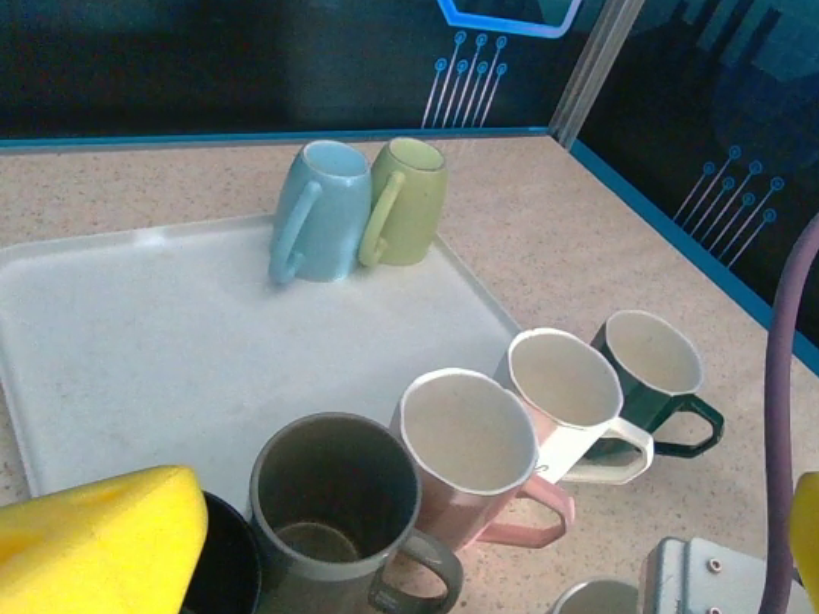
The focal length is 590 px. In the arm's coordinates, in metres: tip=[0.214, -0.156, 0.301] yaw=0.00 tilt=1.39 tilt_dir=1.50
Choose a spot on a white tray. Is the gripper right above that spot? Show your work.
White tray: at (154, 350)
Spot straight below the gripper: below the image
Gap right in the image ≈ -0.154 m
Gap up in the image ≈ 0.246 m
Image right, in the arm's axes = (cos(yaw), sin(yaw)) = (cos(0.00), sin(0.00)) = (1.000, 0.000)
Image up, in the arm's axes = (-sin(yaw), cos(yaw)) = (0.000, 1.000)
Move = gap right · image right + gap up · image up = -0.154 · (1.000, 0.000) + 0.246 · (0.000, 1.000) = (-0.154, 0.246) m
New position = tip + move = (0.214, -0.156) + (-0.154, 0.246) = (0.060, 0.090) m
Distance to move = √((-0.154)² + 0.246²) = 0.290 m
Lined up (within 0.02 m)? 0.290 ≥ 0.02, so no
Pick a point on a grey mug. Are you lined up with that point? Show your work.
Grey mug: at (336, 490)
Spot straight below the gripper: below the image
Gap right in the image ≈ -0.009 m
Gap up in the image ≈ 0.142 m
Image right, in the arm's axes = (cos(yaw), sin(yaw)) = (cos(0.00), sin(0.00)) = (1.000, 0.000)
Image up, in the arm's axes = (-sin(yaw), cos(yaw)) = (0.000, 1.000)
Move = gap right · image right + gap up · image up = -0.009 · (1.000, 0.000) + 0.142 · (0.000, 1.000) = (-0.009, 0.142) m
New position = tip + move = (0.214, -0.156) + (-0.009, 0.142) = (0.205, -0.014) m
Distance to move = √((-0.009)² + 0.142²) = 0.142 m
Lined up (within 0.02 m)? 0.142 ≥ 0.02, so no
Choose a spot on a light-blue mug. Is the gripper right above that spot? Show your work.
Light-blue mug: at (322, 216)
Spot straight below the gripper: below the image
Gap right in the image ≈ -0.073 m
Gap up in the image ≈ 0.363 m
Image right, in the arm's axes = (cos(yaw), sin(yaw)) = (cos(0.00), sin(0.00)) = (1.000, 0.000)
Image up, in the arm's axes = (-sin(yaw), cos(yaw)) = (0.000, 1.000)
Move = gap right · image right + gap up · image up = -0.073 · (1.000, 0.000) + 0.363 · (0.000, 1.000) = (-0.073, 0.363) m
New position = tip + move = (0.214, -0.156) + (-0.073, 0.363) = (0.141, 0.207) m
Distance to move = √((-0.073)² + 0.363²) = 0.370 m
Lined up (within 0.02 m)? 0.370 ≥ 0.02, so no
